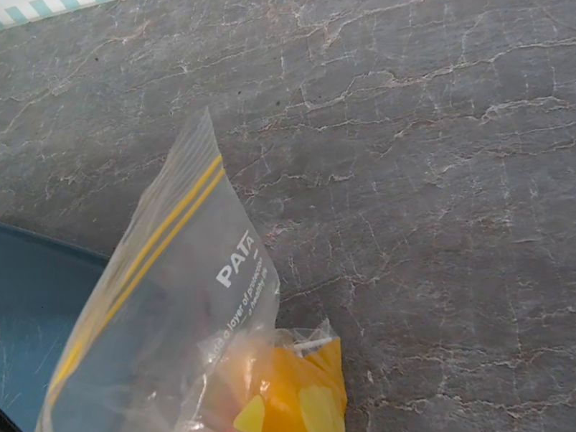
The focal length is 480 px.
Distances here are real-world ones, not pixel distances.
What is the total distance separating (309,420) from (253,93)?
0.257 meters

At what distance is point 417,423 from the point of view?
221 millimetres

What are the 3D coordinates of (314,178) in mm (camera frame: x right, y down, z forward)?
(16, -23, 315)

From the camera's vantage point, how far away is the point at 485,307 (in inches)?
9.26

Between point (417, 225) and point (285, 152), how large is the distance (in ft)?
0.357

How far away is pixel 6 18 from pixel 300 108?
612mm

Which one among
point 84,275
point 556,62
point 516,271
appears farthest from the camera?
point 84,275

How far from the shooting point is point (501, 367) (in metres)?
0.220

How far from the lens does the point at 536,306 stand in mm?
228

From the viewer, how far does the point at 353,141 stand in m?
0.318

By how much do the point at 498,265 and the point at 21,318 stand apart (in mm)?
326

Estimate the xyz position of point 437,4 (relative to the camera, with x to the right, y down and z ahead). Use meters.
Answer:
(0.103, -0.138, 0.350)

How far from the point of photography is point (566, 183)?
0.251 metres

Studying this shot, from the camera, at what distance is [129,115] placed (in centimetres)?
43.7

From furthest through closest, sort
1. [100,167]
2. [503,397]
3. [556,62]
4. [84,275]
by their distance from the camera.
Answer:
1. [100,167]
2. [84,275]
3. [556,62]
4. [503,397]

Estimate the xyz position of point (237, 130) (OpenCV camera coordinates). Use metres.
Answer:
(-0.041, -0.061, 0.368)

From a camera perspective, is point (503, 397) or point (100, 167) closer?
point (503, 397)

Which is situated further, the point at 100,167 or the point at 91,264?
the point at 100,167

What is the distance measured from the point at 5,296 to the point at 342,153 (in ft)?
0.935

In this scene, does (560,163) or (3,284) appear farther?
(3,284)

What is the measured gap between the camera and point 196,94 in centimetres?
41.0

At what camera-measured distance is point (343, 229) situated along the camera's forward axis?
0.943 feet

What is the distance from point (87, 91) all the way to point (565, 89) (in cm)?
42.0
